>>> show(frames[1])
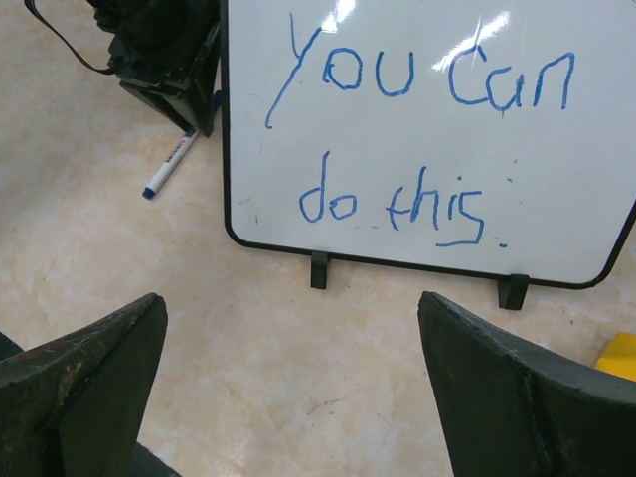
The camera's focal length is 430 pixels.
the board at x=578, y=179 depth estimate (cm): 29.8
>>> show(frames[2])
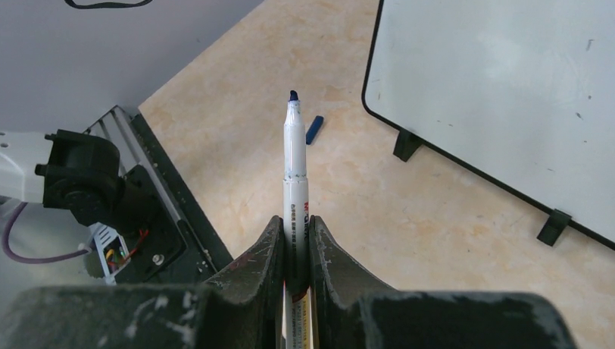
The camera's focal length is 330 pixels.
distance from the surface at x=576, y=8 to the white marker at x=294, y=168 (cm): 23.6
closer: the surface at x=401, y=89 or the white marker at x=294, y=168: white marker at x=294, y=168
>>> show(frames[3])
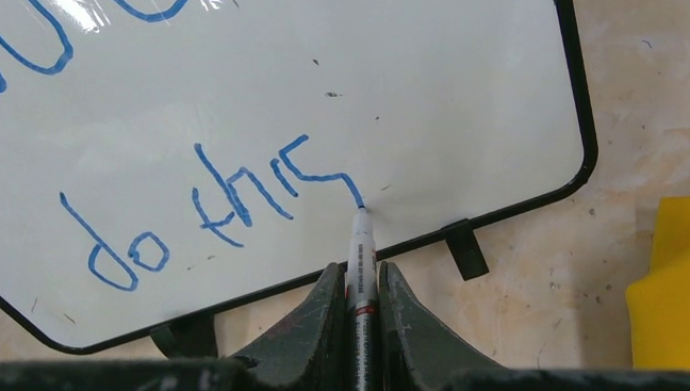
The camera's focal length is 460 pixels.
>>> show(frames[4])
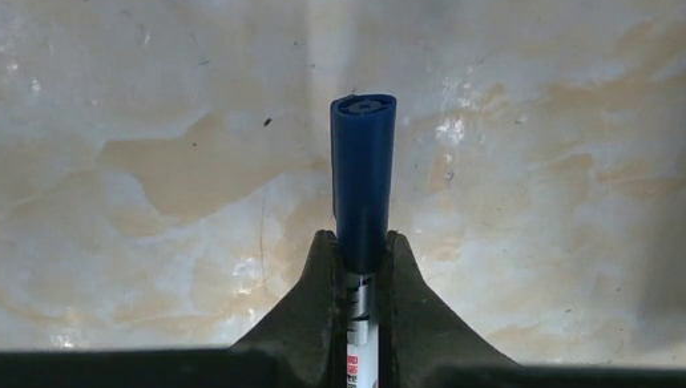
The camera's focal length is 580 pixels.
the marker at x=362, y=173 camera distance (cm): 10.9
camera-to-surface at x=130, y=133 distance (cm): 14.1
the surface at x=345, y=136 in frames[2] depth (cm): 42.0
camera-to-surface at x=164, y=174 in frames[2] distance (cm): 52.2
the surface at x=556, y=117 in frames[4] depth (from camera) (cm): 15.3
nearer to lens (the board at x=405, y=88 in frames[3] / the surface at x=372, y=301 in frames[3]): surface at x=372, y=301 in frames[3]
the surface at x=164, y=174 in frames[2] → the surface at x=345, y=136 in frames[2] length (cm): 29.9
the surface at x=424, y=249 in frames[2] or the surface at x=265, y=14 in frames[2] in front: surface at x=424, y=249 in frames[2]
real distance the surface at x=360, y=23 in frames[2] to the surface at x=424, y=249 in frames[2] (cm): 37.3
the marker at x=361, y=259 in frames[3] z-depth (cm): 14.5
